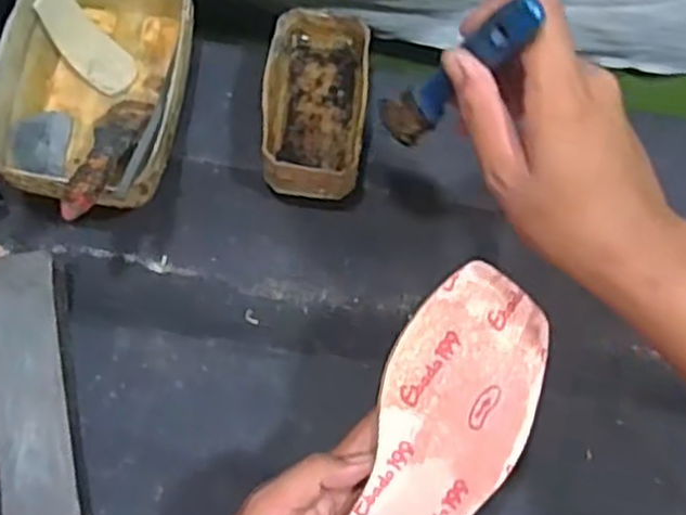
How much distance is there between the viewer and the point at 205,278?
0.653m

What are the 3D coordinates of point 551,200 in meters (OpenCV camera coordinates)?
(0.096, -0.027, 0.380)

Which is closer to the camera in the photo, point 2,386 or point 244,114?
point 2,386

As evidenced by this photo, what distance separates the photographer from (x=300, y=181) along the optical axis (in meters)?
0.581

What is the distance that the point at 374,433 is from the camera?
1.486 ft

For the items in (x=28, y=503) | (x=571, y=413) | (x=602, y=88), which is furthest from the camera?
(x=571, y=413)

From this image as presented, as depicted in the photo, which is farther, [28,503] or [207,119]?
[207,119]

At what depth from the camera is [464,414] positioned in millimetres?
453

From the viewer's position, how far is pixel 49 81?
0.631 m

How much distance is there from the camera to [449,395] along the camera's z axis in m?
0.453

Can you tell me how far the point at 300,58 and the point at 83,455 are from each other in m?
0.340

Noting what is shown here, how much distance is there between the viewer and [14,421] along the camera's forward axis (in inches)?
21.25

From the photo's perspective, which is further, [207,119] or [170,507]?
[207,119]

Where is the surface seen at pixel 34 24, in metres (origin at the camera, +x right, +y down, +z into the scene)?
(-0.231, -0.174, 0.607)

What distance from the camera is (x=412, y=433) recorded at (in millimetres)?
449

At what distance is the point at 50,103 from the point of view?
2.068 ft

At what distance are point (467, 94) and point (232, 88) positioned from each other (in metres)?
0.297

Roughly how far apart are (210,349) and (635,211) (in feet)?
1.101

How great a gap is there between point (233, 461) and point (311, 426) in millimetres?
61

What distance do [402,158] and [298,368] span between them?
0.181 meters

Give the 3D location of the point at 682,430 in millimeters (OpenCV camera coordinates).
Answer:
(245, 125, 593)

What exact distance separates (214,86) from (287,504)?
345mm

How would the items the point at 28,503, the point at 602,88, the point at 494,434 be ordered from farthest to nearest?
the point at 28,503, the point at 494,434, the point at 602,88
